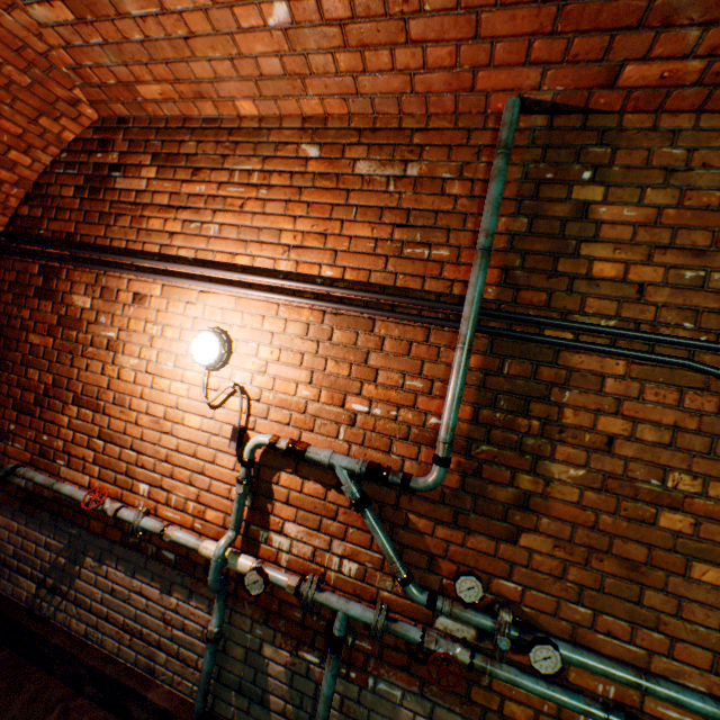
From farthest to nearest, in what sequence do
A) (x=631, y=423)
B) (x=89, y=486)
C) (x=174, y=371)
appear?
(x=89, y=486) > (x=174, y=371) > (x=631, y=423)

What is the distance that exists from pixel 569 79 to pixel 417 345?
1.42 meters

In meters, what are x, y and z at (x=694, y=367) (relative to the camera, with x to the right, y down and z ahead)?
(1.48, 0.03, 1.59)

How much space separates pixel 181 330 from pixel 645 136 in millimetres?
2818

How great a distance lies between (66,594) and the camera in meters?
2.62

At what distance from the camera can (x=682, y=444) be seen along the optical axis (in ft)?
5.34

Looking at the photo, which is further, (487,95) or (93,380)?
(93,380)

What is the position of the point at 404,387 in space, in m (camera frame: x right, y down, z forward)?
(0.25, 0.15, 2.00)

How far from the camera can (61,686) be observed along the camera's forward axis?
2436 mm

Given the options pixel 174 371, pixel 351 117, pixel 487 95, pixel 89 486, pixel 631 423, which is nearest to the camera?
pixel 631 423

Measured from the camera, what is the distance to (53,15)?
2.03 meters

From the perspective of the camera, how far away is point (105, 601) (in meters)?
2.52

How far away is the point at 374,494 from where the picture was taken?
6.61ft

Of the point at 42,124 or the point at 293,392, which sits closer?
the point at 293,392

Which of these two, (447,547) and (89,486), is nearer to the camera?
(447,547)

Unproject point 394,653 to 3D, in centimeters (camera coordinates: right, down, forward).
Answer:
(19, 158, 194)

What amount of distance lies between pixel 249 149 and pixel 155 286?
44.6 inches

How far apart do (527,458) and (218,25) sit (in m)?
2.71

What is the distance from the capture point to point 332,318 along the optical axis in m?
2.14

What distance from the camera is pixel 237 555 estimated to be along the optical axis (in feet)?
7.06

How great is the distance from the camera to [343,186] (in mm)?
2160

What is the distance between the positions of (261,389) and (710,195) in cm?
248

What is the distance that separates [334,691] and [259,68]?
3.53 meters
